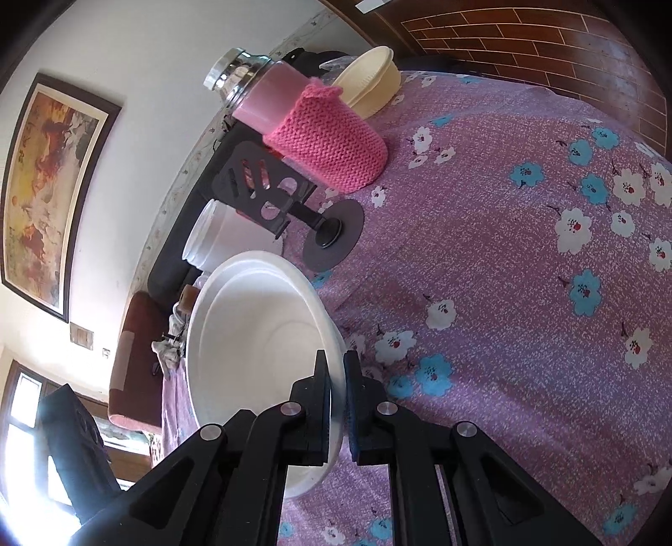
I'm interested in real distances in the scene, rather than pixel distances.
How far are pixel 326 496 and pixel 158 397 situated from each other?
151.6 cm

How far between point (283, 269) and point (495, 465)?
0.413 feet

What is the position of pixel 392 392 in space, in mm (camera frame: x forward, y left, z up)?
(149, -38, -64)

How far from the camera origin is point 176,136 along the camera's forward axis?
3.622ft

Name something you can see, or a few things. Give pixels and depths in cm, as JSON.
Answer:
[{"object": "cream bowls", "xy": [370, 80], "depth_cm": 23.3}]

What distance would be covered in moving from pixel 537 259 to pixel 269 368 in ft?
0.65

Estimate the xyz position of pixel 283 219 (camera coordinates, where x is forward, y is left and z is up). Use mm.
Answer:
(226, 44, 64)

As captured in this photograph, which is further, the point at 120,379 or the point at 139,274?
the point at 139,274

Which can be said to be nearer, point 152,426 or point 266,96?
point 266,96

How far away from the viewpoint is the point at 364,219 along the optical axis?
231 millimetres

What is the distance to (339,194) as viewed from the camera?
27.7cm

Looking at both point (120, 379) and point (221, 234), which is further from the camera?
point (120, 379)

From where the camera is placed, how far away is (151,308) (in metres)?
1.55

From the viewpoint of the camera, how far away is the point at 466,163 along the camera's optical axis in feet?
0.53

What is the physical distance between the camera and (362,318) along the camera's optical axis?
0.19 meters

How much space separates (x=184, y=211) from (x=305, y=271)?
1.39 metres

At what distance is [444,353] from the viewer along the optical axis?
13.6cm

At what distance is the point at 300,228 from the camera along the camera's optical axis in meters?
0.31
